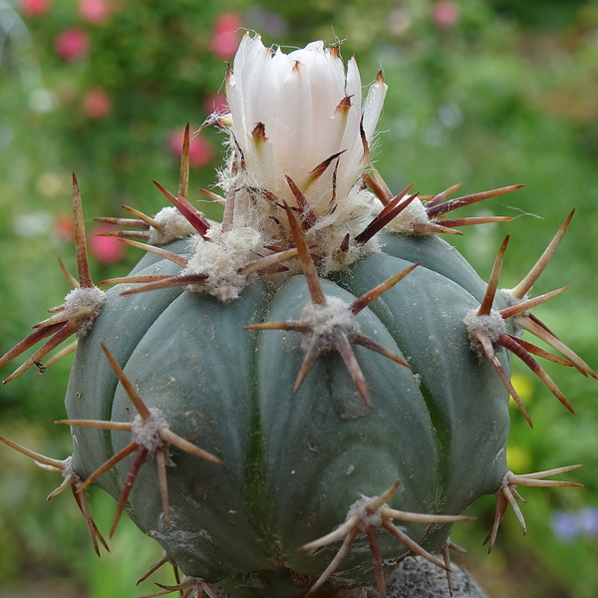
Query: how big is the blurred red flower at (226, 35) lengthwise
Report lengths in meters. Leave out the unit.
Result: 0.05
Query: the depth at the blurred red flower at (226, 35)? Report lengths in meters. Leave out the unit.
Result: 1.22
